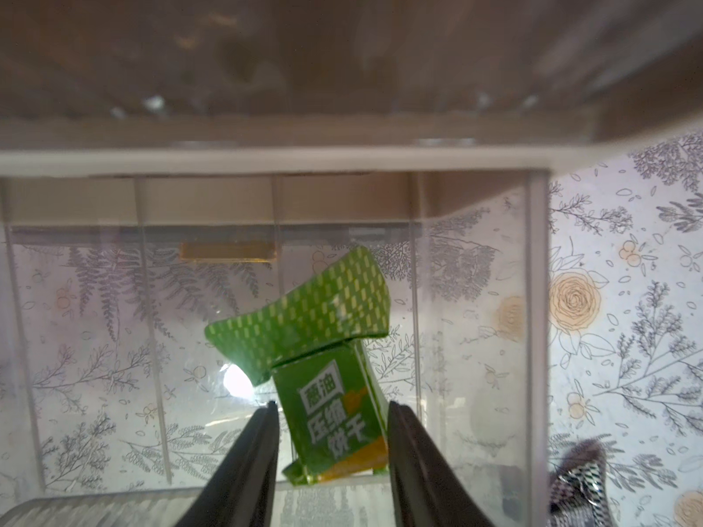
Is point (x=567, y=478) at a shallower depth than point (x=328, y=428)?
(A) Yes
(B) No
B

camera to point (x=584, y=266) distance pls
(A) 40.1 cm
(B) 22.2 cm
B

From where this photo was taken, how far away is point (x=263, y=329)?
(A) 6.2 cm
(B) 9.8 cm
B

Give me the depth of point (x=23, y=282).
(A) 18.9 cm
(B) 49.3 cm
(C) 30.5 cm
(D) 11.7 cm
A

